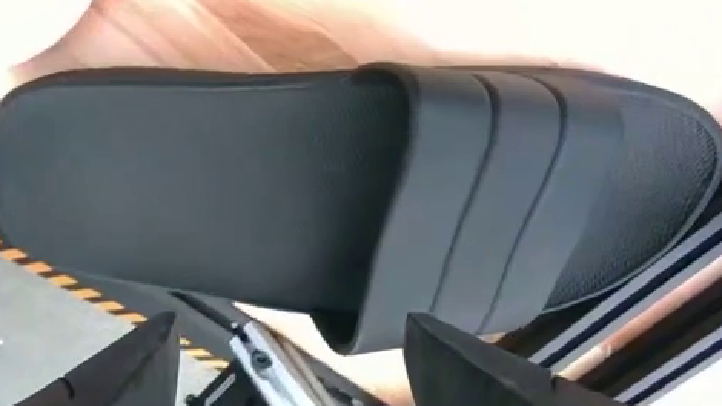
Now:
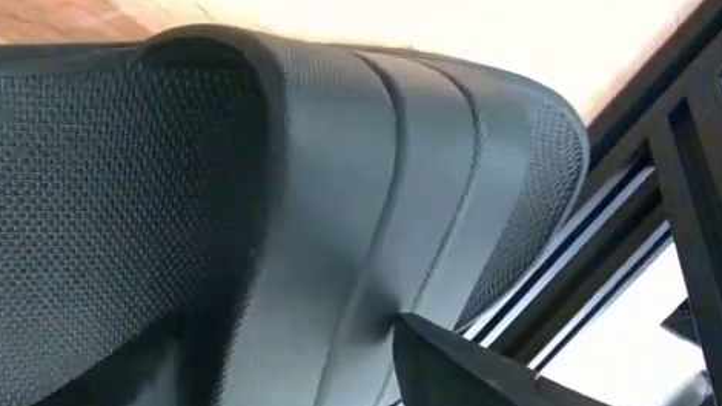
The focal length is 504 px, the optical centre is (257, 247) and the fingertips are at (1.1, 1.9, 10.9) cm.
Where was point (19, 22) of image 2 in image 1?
[283, 59]
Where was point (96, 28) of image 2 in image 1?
[326, 61]
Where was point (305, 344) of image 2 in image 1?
[425, 270]
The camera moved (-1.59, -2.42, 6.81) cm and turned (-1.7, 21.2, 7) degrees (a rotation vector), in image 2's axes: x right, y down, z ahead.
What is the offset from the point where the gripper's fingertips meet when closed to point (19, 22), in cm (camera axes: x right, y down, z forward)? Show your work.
Same point in image 1: (283, 59)
Lens distortion: small
Corrected for the turn = (283, 59) rotated by (1.7, -21.2, -7) degrees = (64, 40)
Disparity in x = 64 − 19 = 45 px
Pixels from centre = 64 − 257 = -193 px
Depth = (focal length × move right − pixels from centre × move ahead) ÷ disparity = (504 × (-1.59) − (-193) × 6.81) ÷ 45 = (-801.36 − (-1314.33)) ÷ 45 = 512.97 ÷ 45 = 11.4 cm
Right of the camera = (x − centre x) × depth ÷ focal length = (19 − 257) × 11.4 ÷ 504 = -5.4 cm
Down from the camera = (y − centre y) × depth ÷ focal length = (22 − 247) × 11.4 ÷ 504 = -5.1 cm
From the fingertips = (right, down, depth) − fingertips = (-5.4, -5.1, 11.4) − (1.1, 1.9, 10.9) = (-6.5, -7.0, 0.5) cm
Between the fingers? no
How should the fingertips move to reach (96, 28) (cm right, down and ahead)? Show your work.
Same point in image 1: (326, 61)
Lens distortion: small
Corrected for the turn = (326, 61) rotated by (1.7, -21.2, -7) degrees = (112, 43)
Disparity in x = 112 − 96 = 16 px
Pixels from centre = 112 − 257 = -145 px
Depth = (focal length × move right − pixels from centre × move ahead) ÷ disparity = (504 × (-1.59) − (-145) × 6.81) ÷ 16 = (-801.36 − (-987.45)) ÷ 16 = 186.09 ÷ 16 = 11.6 cm
Right of the camera = (x − centre x) × depth ÷ focal length = (96 − 257) × 11.6 ÷ 504 = -3.7 cm
Down from the camera = (y − centre y) × depth ÷ focal length = (28 − 247) × 11.6 ÷ 504 = -5.0 cm
From the fingertips = (right, down, depth) − fingertips = (-3.7, -5.0, 11.6) − (1.1, 1.9, 10.9) = (-4.8, -6.9, 0.7) cm
Between the fingers? no
